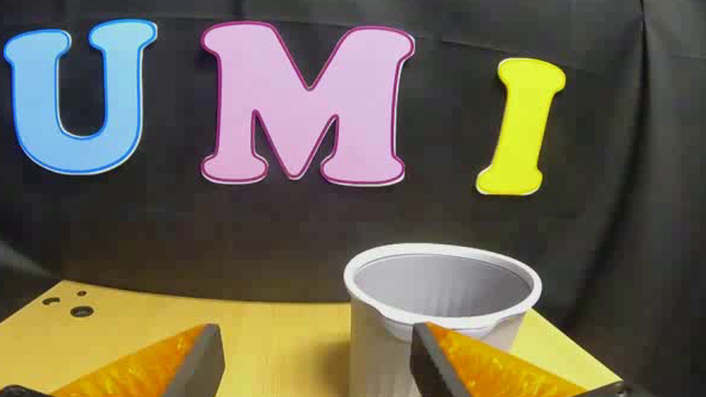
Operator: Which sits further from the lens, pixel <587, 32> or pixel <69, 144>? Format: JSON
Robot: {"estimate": "pixel <587, 32>"}
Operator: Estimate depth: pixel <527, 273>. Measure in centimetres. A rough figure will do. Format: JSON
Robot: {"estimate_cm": 41}
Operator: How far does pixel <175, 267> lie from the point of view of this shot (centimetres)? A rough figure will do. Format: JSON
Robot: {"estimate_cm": 70}
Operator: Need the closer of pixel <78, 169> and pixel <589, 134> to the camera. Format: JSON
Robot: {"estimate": "pixel <78, 169>"}
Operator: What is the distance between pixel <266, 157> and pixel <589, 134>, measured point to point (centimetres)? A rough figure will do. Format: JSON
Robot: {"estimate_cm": 71}
